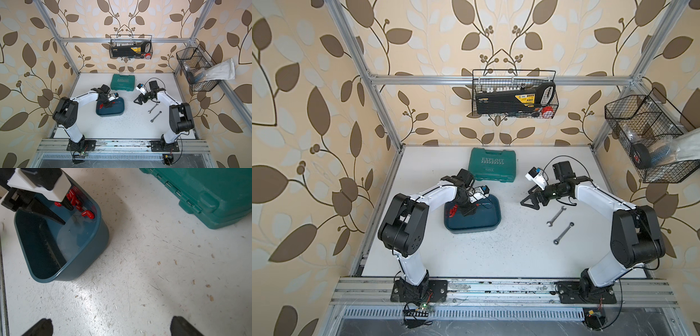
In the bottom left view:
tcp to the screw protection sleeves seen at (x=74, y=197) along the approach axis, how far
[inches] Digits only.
9.9
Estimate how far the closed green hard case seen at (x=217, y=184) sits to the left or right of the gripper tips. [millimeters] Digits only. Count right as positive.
130
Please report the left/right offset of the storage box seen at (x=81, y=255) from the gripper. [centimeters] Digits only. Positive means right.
-4.5
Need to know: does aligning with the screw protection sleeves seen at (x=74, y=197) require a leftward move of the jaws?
yes
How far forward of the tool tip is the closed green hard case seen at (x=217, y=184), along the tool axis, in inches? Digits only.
4.3
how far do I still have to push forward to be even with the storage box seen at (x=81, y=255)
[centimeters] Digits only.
11.7
